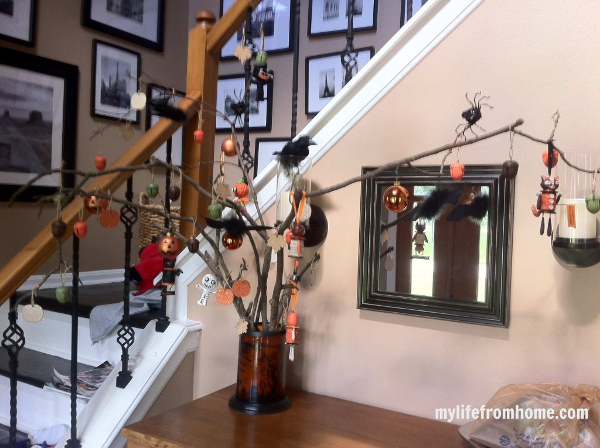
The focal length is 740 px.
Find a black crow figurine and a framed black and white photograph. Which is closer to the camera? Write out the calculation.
Black crow figurine: pixel (294, 153), depth ≈ 243.0 cm
Framed black and white photograph: pixel (115, 81), depth ≈ 425.4 cm
Compare the depths: 243.0 < 425.4
Closer: black crow figurine
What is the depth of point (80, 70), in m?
4.049
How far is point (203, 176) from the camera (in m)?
2.833
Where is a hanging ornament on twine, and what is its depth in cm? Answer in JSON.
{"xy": [510, 163], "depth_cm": 205.6}
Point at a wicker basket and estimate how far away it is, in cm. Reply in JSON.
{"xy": [153, 219], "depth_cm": 394.5}
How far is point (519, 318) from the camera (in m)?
2.306
